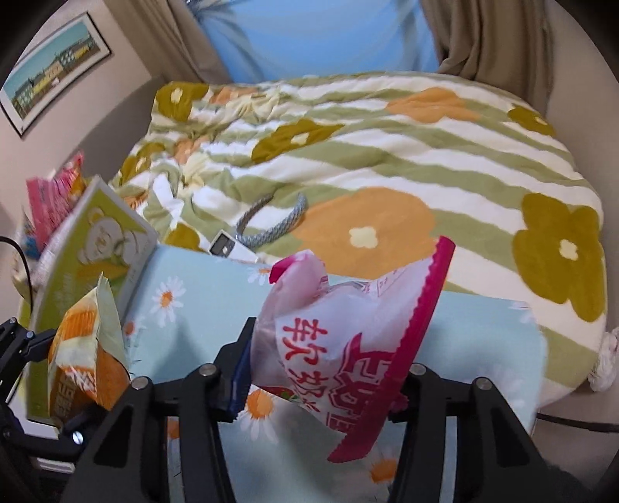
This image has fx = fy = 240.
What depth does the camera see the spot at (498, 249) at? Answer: 299 mm
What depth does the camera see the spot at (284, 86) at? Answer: 735 mm
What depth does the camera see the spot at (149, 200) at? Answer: 604 mm
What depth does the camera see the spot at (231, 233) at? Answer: 464 mm
